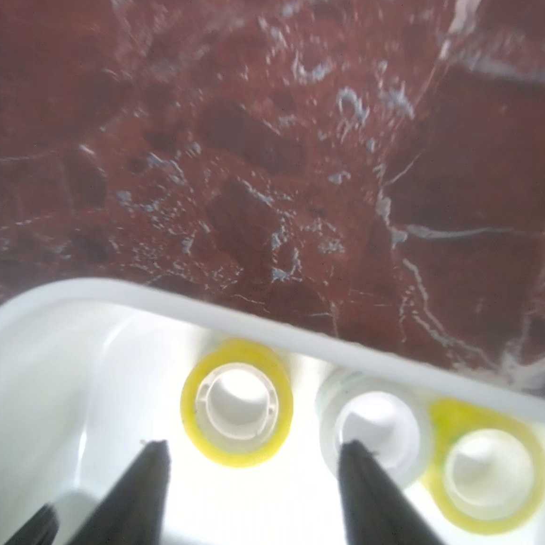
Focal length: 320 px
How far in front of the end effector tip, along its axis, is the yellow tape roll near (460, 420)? 3.2 centimeters
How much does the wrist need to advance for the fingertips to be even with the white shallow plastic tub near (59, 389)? 3.8 centimeters
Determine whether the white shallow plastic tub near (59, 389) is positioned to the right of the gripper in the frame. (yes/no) No
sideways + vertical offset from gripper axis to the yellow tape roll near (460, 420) Right 8.5 centimeters, down 2.2 centimeters
